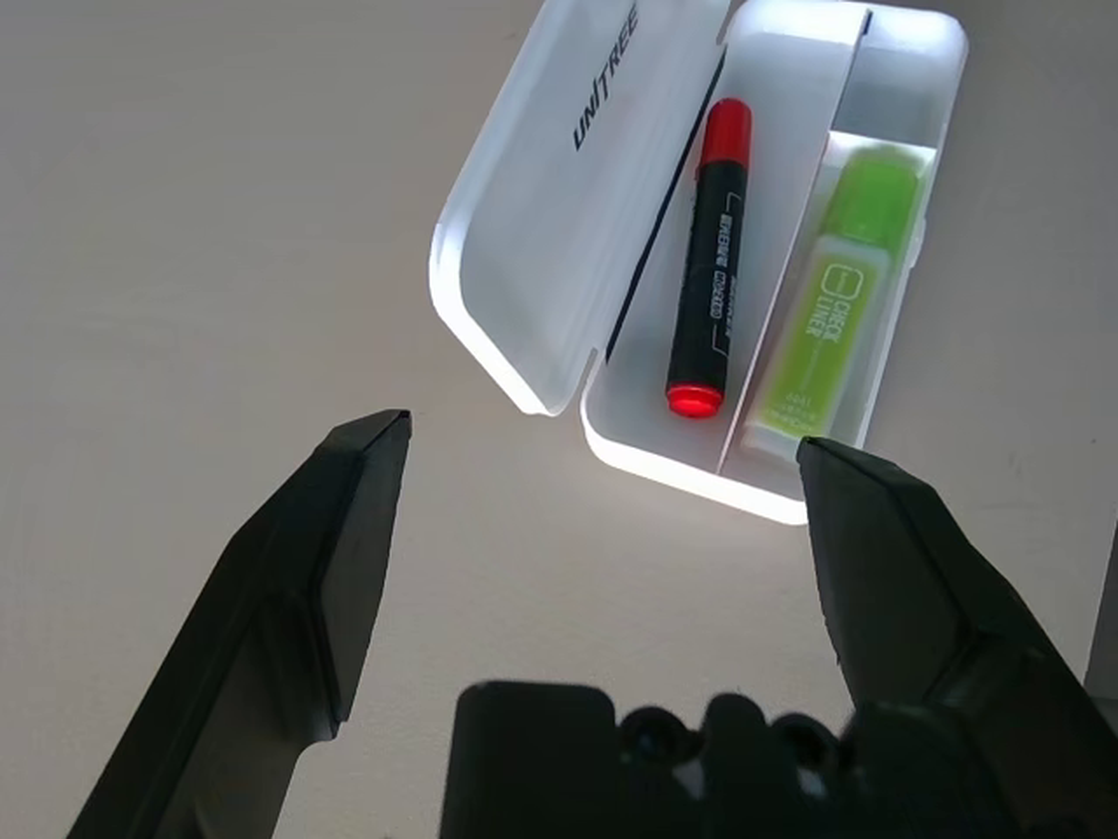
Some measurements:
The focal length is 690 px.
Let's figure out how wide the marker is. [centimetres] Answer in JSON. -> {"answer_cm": 1.7}
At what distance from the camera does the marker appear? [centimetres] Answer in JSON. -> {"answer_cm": 22.7}
